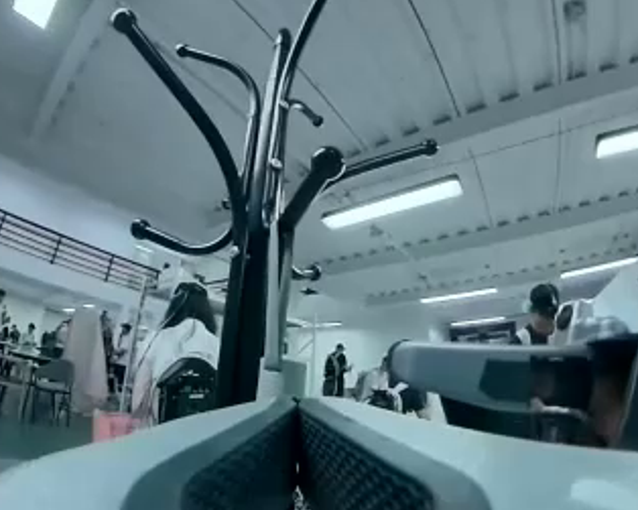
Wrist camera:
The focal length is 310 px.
Check whether the camera can see a coat rack. -> yes
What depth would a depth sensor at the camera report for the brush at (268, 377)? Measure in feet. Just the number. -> no brush in this image
